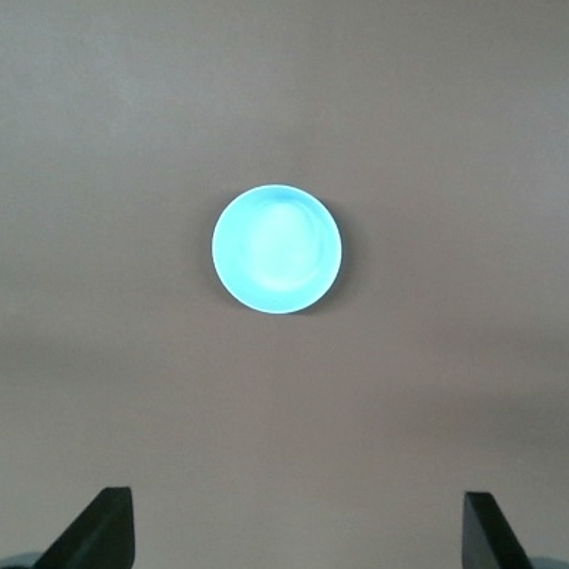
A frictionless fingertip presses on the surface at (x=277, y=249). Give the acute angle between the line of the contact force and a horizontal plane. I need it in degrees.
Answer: 88
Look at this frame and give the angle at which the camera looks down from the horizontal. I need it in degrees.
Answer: 78
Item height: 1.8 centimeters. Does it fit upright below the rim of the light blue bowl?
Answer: Yes
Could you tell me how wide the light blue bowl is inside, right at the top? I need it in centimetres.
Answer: 11.2
